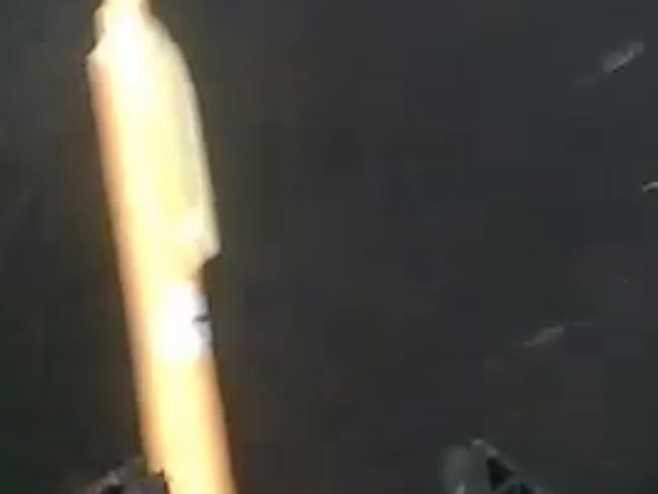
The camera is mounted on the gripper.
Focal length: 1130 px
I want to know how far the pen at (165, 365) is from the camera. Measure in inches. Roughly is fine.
8
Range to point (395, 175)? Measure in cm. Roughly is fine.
23
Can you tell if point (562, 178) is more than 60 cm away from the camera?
No
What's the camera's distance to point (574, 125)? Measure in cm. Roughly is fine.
24
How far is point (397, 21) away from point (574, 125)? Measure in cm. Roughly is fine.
4
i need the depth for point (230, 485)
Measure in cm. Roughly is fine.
20
